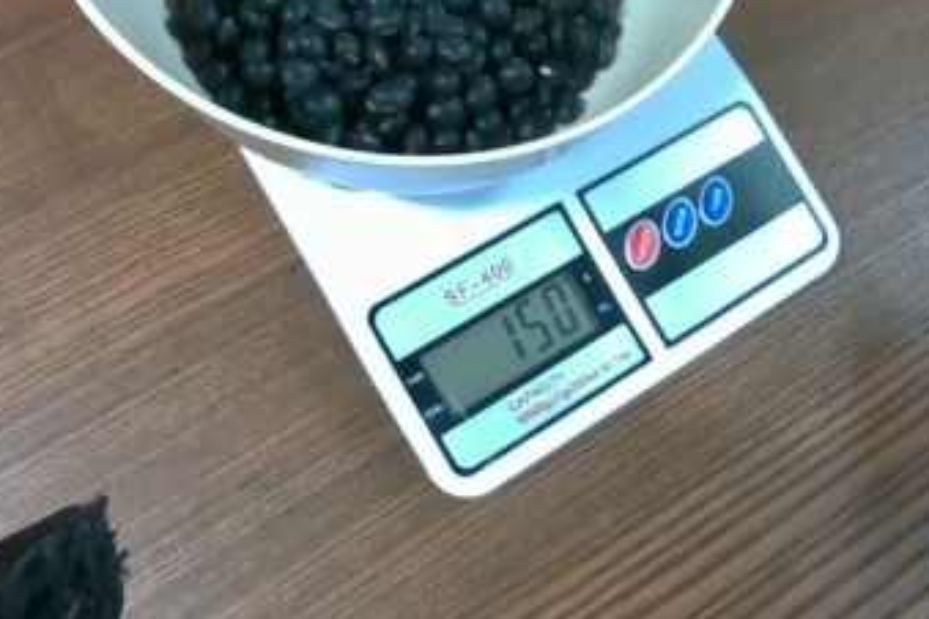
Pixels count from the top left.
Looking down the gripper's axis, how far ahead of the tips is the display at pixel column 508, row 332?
15 cm

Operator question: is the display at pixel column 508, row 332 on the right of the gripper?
No

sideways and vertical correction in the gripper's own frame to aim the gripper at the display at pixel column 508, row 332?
1 cm to the left / 7 cm down

